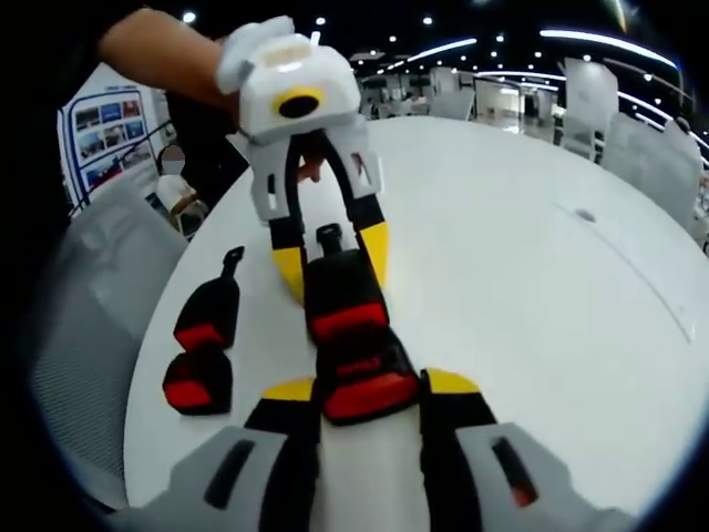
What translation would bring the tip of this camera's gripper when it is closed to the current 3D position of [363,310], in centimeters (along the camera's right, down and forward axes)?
(-0.3, -3.9, 0.8)

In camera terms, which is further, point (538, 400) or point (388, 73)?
point (388, 73)

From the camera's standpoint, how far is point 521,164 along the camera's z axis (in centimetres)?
39.9

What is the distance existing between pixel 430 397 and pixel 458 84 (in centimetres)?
655.0

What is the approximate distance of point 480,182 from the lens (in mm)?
326

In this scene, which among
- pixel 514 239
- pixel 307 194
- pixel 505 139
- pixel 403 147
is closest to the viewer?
pixel 514 239

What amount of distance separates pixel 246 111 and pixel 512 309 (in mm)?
213

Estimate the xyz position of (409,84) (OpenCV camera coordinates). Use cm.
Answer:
(117.3, -470.1, 442.7)

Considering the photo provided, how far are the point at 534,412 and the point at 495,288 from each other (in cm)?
10.2

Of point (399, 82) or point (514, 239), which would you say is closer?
point (514, 239)

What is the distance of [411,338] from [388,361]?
4.5cm

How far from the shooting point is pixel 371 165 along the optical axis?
15.4cm

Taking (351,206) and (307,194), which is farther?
(307,194)

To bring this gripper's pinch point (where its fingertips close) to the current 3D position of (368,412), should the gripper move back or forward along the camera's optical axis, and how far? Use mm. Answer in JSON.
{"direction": "back", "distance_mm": 28}

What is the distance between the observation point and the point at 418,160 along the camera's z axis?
44.5 centimetres

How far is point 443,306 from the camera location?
162mm

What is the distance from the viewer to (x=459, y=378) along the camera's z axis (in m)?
0.091

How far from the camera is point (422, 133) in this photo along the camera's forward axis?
28.05 inches

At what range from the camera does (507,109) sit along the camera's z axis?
3785 mm

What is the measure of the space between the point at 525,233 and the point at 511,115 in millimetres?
6192

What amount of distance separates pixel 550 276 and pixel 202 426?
30.4 cm

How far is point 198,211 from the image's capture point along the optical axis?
1.419 m

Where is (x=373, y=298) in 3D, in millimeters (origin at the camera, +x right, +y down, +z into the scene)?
(7, 16, 136)

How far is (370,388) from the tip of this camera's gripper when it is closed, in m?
0.028

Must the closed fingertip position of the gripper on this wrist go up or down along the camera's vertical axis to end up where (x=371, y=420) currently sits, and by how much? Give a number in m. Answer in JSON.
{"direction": "down", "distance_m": 0.020}

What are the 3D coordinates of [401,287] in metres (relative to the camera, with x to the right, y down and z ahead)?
(0.031, 0.012, 0.182)

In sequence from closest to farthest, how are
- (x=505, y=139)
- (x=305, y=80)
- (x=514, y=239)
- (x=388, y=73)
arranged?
1. (x=305, y=80)
2. (x=514, y=239)
3. (x=505, y=139)
4. (x=388, y=73)
